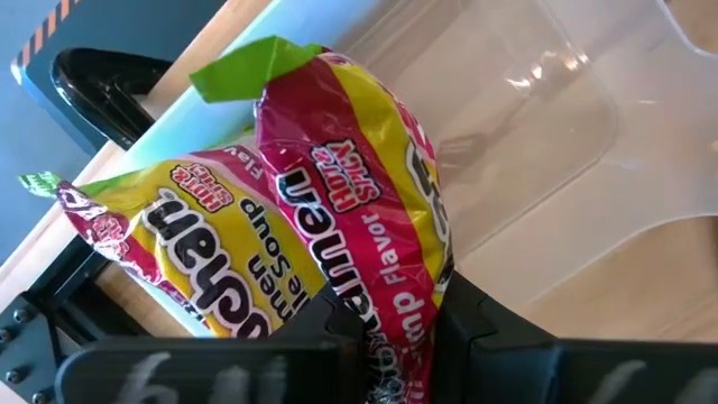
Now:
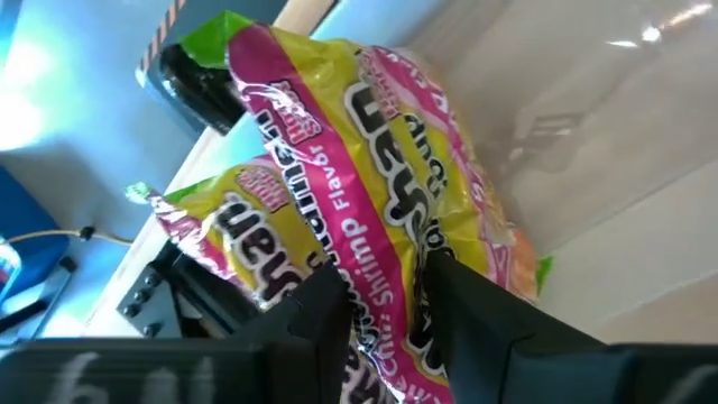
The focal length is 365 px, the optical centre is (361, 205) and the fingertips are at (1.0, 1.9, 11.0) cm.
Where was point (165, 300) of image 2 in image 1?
[40, 337]
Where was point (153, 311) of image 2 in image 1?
[21, 351]
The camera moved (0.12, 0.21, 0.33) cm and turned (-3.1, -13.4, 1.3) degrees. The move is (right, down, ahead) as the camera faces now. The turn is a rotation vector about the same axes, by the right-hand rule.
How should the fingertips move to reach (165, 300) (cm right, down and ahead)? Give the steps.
Match in image 1: (40, 337)
Lens distortion: small
Corrected for the turn = (40, 337) rotated by (3.1, 13.4, -1.3) degrees = (173, 303)
Parallax in x = 173 - 165 = 8 px, too small to triangulate
Depth ≈ 23.8 cm
Right of the camera ≈ -12.9 cm
Down from the camera ≈ 6.3 cm
Offset = (right, down, depth) - fingertips = (-12.9, 6.3, 23.8) - (1.0, 1.9, 11.0) = (-13.9, 4.4, 12.8) cm
Is that point where the fingertips would close? no
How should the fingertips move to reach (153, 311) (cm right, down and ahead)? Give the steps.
Match in image 1: (21, 351)
Lens distortion: small
Corrected for the turn = (21, 351) rotated by (3.1, 13.4, -1.3) degrees = (161, 313)
Parallax in x = 161 - 153 = 8 px, too small to triangulate
Depth ≈ 24.6 cm
Right of the camera ≈ -14.2 cm
Down from the camera ≈ 7.2 cm
Offset = (right, down, depth) - fingertips = (-14.2, 7.2, 24.6) - (1.0, 1.9, 11.0) = (-15.2, 5.3, 13.6) cm
Is that point where the fingertips would close? no
